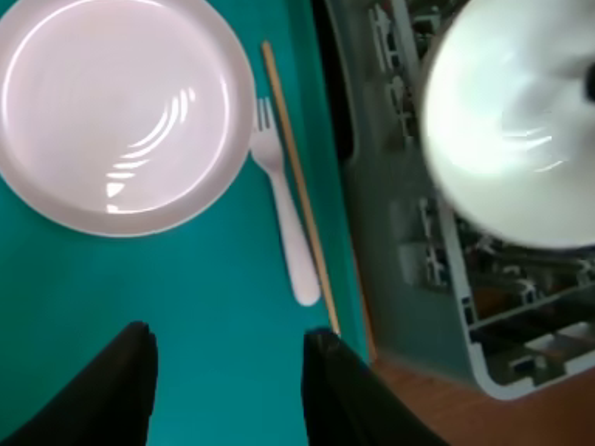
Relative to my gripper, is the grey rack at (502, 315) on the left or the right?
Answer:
right
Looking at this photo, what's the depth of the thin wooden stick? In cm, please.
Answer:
38.9 cm
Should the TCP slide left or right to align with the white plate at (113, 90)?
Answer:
left
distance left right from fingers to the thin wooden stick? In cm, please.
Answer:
2.7 cm to the right
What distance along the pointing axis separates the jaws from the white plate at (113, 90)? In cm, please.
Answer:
27.3 cm
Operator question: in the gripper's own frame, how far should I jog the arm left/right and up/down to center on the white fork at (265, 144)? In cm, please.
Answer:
2.6 cm to the right, then 7.9 cm down
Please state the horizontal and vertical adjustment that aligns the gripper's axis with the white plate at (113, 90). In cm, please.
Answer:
8.3 cm to the left, then 3.5 cm down
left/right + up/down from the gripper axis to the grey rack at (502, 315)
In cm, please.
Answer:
22.6 cm to the right, then 22.0 cm down
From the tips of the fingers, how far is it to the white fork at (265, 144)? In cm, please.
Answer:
29.1 cm
